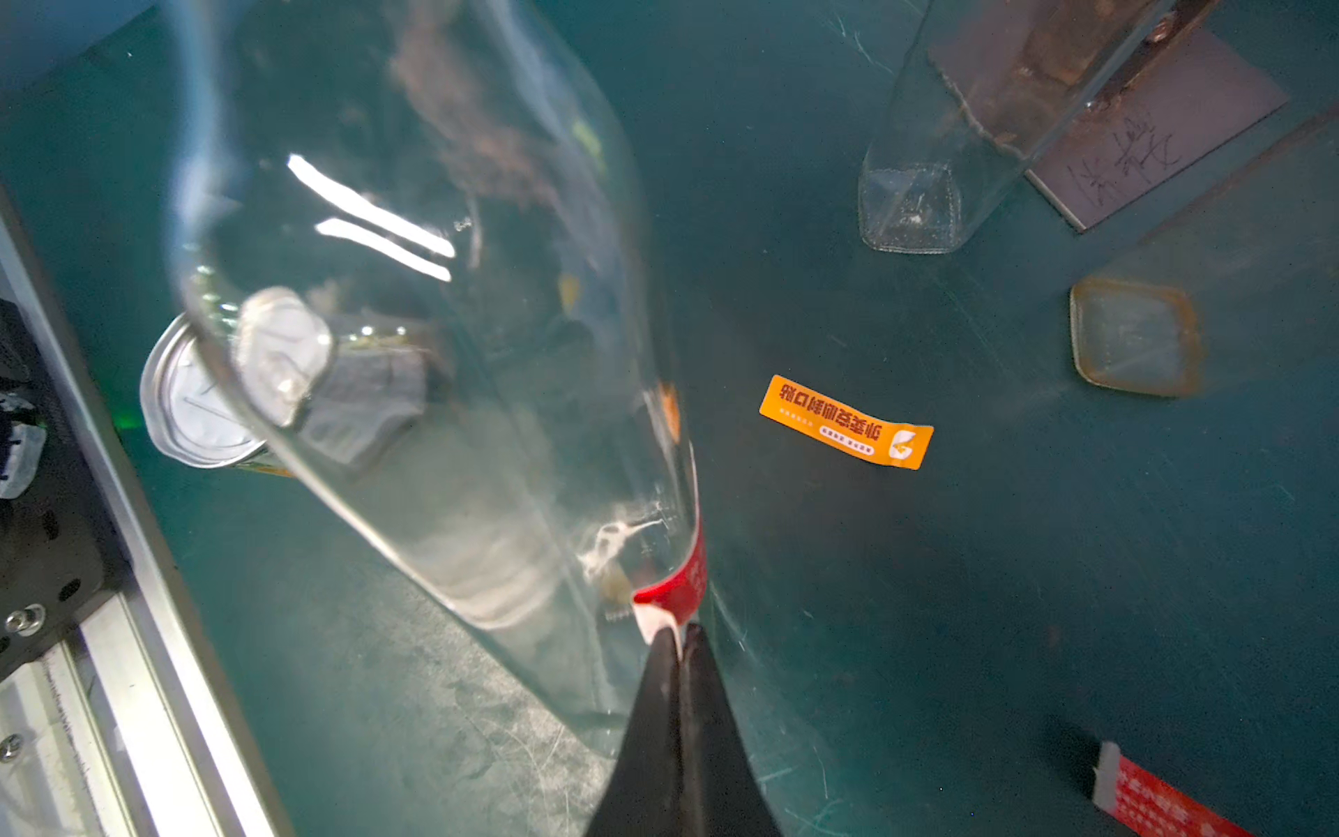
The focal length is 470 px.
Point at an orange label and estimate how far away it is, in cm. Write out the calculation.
Position in the image: (886, 443)
Edge pixels: (764, 398), (925, 452)
Size in pixels = sqrt((925 - 764)^2 + (452 - 398)^2) = 170 px
Real size: about 8.0 cm
Depth = focal length * real size / size in pixels = 470 * 8.0 / 170 = 22.1 cm
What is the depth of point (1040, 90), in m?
0.167
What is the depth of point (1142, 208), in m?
0.255
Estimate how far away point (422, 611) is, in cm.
22.5
